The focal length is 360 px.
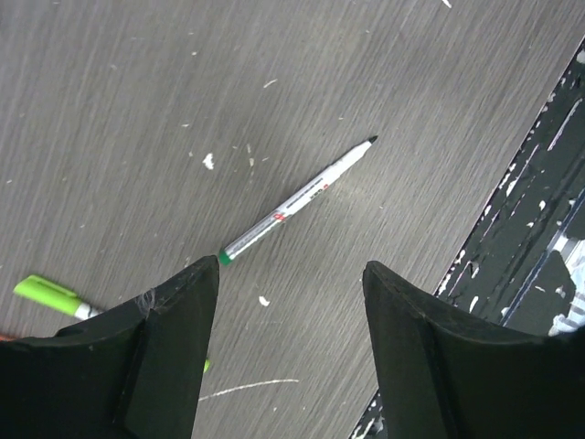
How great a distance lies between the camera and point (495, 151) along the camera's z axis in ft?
0.823

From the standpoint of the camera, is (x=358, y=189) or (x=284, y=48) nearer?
(x=284, y=48)

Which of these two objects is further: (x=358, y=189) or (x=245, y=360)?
(x=245, y=360)

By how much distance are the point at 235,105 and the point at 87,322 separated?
18.0cm

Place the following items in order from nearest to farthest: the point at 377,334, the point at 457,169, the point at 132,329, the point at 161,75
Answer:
1. the point at 132,329
2. the point at 377,334
3. the point at 161,75
4. the point at 457,169

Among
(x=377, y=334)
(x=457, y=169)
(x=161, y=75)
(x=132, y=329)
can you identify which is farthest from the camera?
(x=457, y=169)

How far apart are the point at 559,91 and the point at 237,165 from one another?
228 millimetres

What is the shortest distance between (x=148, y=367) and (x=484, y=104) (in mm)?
258

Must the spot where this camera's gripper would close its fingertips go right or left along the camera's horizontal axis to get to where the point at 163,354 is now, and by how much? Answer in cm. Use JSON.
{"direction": "left", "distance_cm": 3.0}

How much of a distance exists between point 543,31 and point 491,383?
10.75 inches

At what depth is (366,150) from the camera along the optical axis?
24.4 centimetres

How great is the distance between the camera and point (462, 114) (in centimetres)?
24.4

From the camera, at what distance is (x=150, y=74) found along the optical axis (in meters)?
0.224

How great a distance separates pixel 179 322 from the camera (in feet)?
0.325

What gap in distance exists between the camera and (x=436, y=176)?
25.2 centimetres

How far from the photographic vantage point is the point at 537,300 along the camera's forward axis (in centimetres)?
27.5

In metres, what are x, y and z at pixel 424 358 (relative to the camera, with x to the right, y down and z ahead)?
(0.029, 0.030, 0.079)

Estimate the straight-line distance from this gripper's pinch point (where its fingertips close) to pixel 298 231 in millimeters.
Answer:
104

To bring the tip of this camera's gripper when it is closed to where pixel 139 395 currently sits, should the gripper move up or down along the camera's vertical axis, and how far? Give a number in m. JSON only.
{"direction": "down", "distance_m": 0.020}

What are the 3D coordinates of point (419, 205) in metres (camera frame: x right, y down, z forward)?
(0.090, -0.011, 0.255)

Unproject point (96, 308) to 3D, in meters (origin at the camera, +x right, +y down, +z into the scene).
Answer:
(-0.140, 0.062, 0.254)

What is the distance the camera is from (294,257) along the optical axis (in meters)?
0.257

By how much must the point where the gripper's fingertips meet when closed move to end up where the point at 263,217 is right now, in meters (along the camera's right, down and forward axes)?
(-0.018, -0.020, 0.099)

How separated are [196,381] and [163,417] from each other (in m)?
0.028

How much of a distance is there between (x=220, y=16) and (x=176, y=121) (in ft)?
0.231

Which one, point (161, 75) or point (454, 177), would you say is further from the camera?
point (454, 177)

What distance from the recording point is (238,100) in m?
0.231
